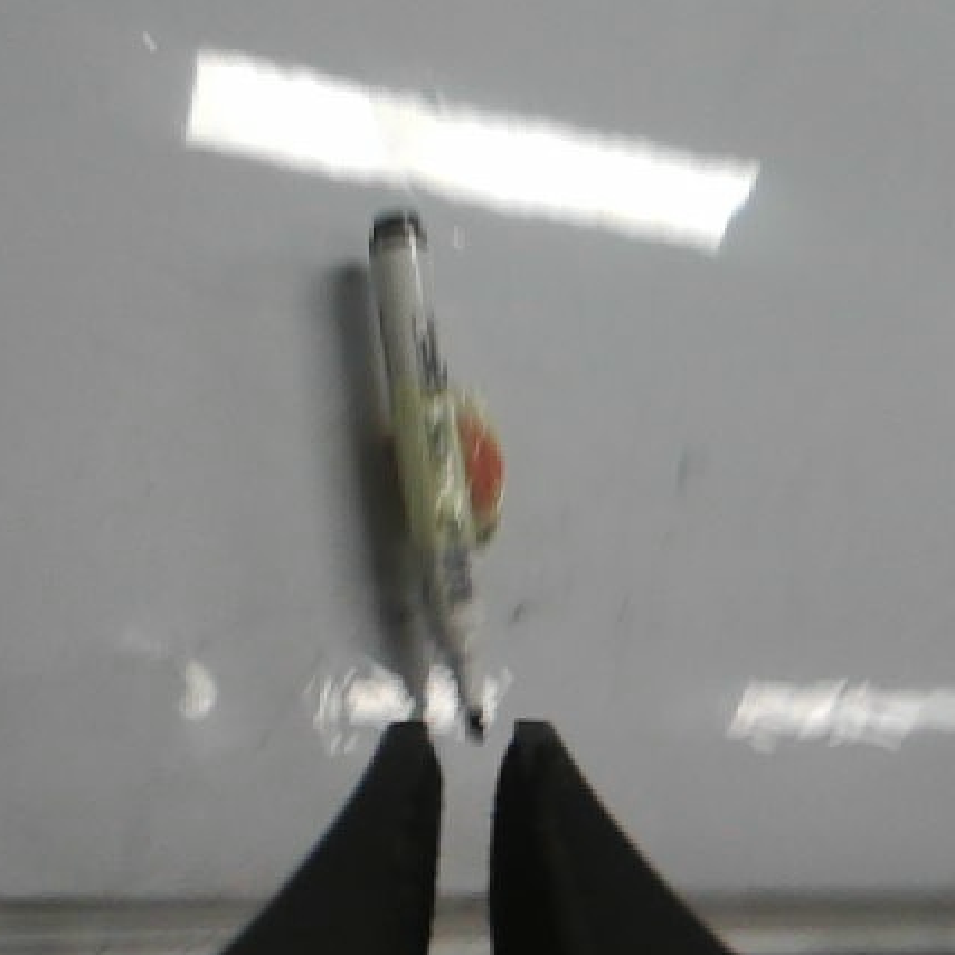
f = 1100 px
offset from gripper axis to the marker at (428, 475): left 0.9 cm / down 2.0 cm
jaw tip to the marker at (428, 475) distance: 16.0 cm
